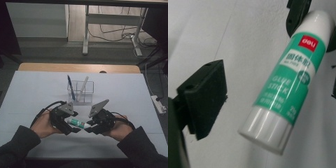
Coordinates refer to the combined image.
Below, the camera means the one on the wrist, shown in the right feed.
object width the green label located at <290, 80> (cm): 2.1
